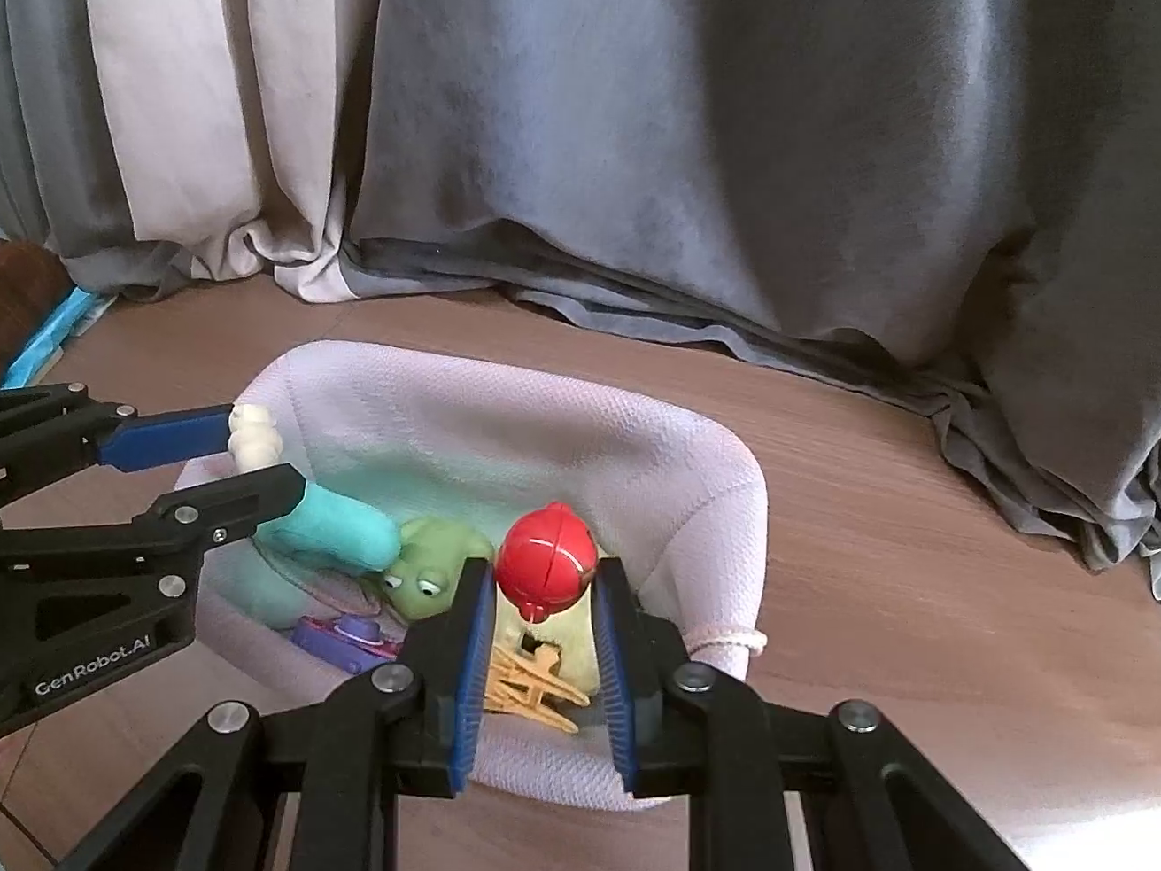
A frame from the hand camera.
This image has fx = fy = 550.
Do you know how wide the red ball toy @ (x=545, y=564) is (cm)? Digits only.
2.3

Not the pixel distance, the real one: how far is the red ball toy @ (x=545, y=564) from the teal plush @ (x=333, y=532) (cm)? Digits only.
12.5

How far away does the teal plush @ (x=333, y=532) sit from the point where this was shot (cm)? Digits only.
20.5

